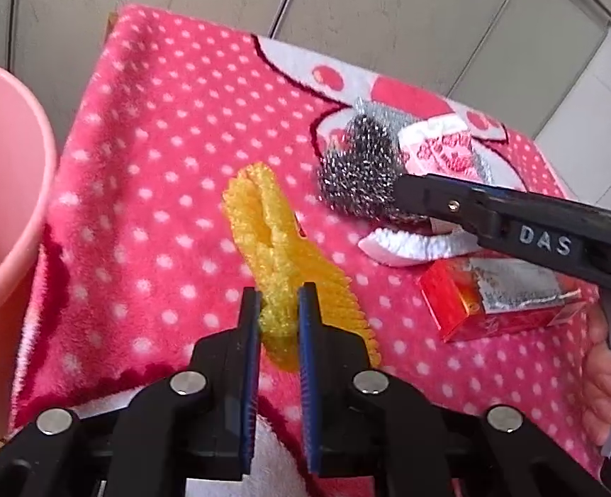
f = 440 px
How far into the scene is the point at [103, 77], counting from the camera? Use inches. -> I'd say 8.3 in.
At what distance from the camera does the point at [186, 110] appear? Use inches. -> Estimated at 9.8 in.
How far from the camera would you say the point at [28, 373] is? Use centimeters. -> It's about 11.3 cm away.
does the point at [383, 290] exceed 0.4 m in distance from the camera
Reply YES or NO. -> NO
